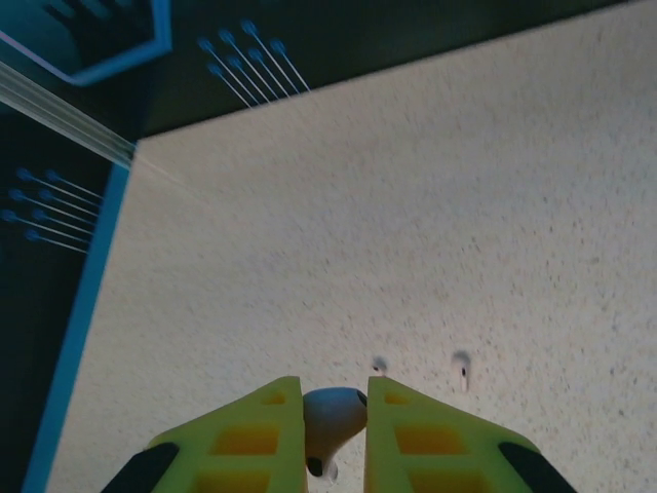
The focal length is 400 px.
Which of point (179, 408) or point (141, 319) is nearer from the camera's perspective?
point (179, 408)

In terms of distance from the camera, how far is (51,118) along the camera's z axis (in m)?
0.681

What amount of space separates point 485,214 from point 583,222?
0.089 metres

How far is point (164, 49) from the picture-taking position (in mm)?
553

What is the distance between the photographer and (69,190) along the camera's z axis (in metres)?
0.717

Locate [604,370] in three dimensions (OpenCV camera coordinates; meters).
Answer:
(0.230, 0.100, 0.333)

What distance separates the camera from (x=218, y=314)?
54.0cm

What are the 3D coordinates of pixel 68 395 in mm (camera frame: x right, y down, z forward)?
(-421, 234, 640)

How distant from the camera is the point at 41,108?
2.184 feet

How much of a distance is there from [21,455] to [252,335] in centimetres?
45.9

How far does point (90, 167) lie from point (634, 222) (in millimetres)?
841

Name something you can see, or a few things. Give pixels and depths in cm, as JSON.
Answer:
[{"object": "pale earbud", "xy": [330, 413], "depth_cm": 8.8}]

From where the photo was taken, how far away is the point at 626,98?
1.289 ft

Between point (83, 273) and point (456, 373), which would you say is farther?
point (83, 273)

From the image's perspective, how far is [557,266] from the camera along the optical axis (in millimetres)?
374

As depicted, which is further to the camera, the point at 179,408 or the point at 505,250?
the point at 179,408

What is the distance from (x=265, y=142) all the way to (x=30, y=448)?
0.613 meters

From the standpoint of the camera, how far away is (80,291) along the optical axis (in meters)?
0.714
